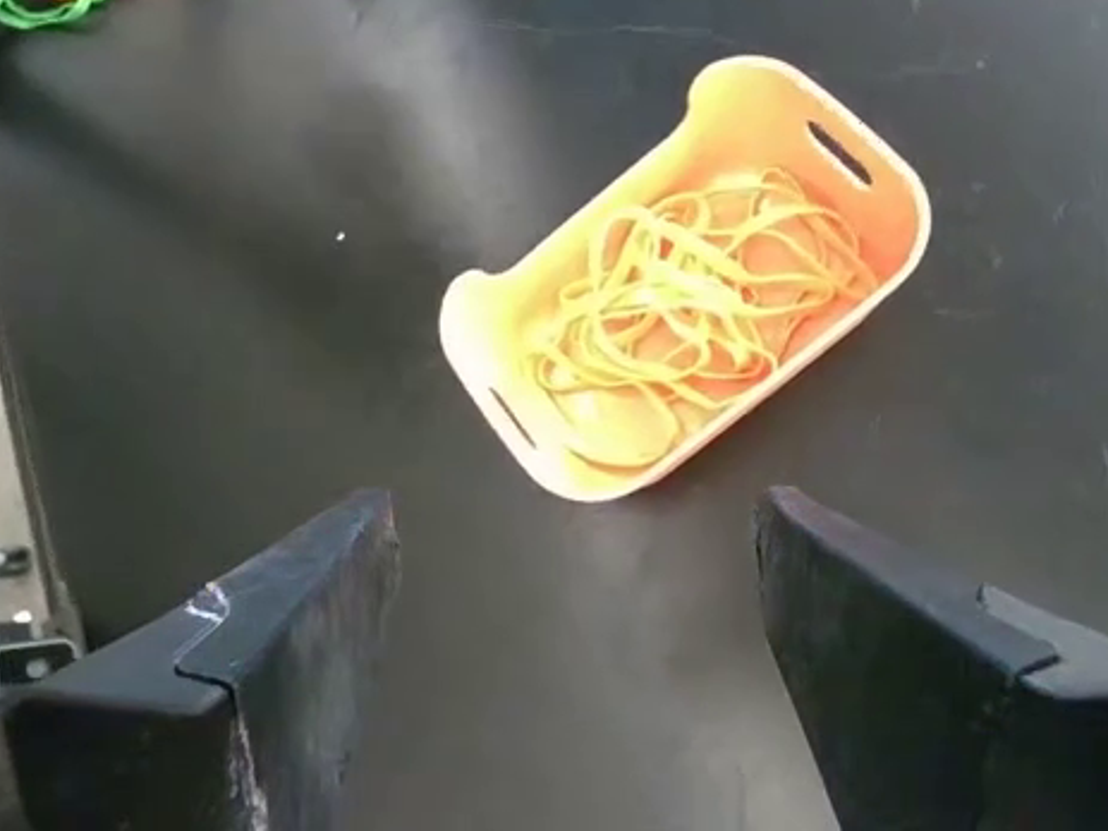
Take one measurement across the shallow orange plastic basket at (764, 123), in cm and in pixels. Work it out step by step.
Actual span ≈ 16.1 cm
Edges: (499, 435), (865, 126)
Span in the image = √((865 - 499)² + (435 - 126)²) = 479 px
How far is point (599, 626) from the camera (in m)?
0.305
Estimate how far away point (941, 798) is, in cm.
6.6
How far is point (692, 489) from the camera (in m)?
0.304
